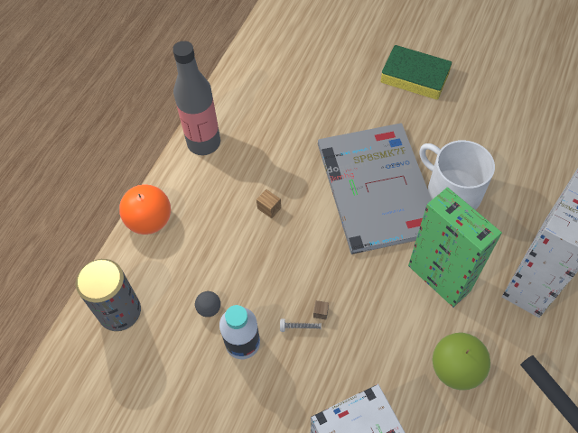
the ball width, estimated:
1.5 in
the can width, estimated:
2.5 in
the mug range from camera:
44.8 in
